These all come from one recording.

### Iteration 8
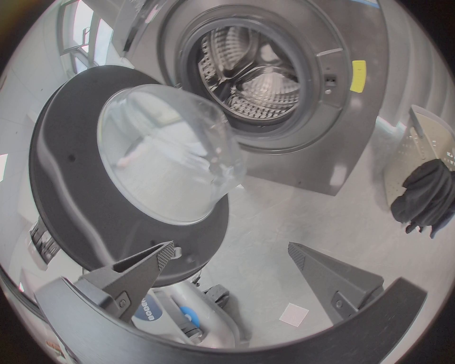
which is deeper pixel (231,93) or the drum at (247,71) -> Pixel (231,93).
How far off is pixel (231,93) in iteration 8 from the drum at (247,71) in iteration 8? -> 13.0 cm.
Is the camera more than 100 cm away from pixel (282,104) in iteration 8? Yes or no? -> No.

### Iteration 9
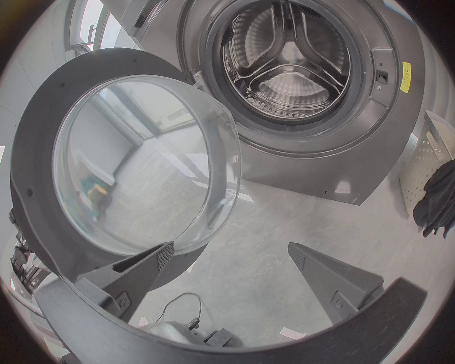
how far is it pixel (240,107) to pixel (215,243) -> 57.2 cm.
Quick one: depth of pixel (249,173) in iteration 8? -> 65.3 cm.
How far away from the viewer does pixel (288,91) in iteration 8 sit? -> 41.5 cm.
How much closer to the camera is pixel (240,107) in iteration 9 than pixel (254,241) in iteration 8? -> 19.7 cm.
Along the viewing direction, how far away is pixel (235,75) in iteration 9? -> 44.2 cm.
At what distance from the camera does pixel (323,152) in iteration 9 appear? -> 26.7 cm.
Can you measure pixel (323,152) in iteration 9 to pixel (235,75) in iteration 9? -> 47.8 cm.
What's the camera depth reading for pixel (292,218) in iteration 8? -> 48.6 cm.
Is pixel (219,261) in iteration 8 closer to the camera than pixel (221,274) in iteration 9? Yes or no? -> No.
